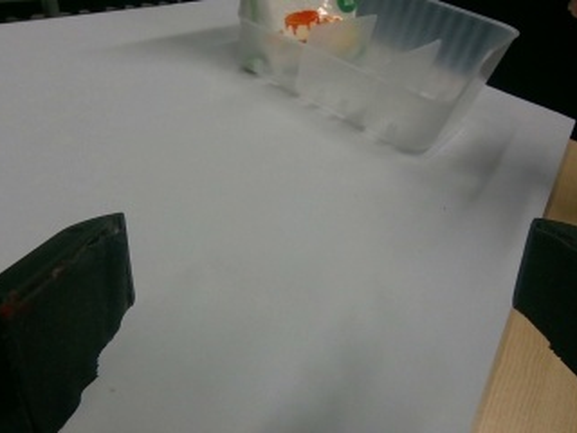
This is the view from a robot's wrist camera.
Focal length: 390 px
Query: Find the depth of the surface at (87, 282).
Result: 71 millimetres.
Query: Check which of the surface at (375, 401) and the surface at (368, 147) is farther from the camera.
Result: The surface at (368, 147).
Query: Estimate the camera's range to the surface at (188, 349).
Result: 172 millimetres.
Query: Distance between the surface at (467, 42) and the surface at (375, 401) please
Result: 345 millimetres.
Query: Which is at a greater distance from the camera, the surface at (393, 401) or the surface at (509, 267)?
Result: The surface at (509, 267).
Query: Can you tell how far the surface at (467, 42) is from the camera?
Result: 371 millimetres.
